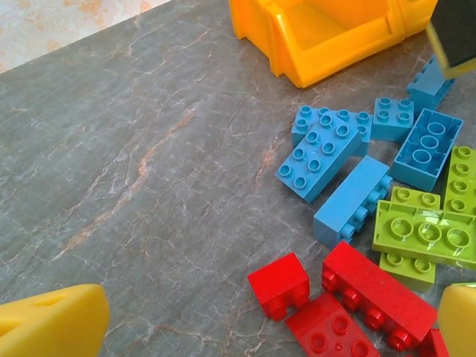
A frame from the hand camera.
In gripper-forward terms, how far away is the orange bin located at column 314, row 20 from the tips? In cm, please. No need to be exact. 38
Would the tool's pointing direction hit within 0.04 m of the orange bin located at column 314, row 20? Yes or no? No
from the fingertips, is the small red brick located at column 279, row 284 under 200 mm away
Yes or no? Yes
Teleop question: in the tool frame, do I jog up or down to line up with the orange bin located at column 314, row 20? up
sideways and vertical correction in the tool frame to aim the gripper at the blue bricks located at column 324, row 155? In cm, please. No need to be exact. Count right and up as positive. (4, -2)
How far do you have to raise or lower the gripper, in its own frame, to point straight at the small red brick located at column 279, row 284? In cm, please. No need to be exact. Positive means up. -7
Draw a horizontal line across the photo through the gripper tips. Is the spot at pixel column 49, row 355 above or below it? Below
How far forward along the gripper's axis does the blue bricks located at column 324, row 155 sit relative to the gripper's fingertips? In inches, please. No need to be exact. 6
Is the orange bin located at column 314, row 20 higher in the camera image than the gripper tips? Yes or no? Yes
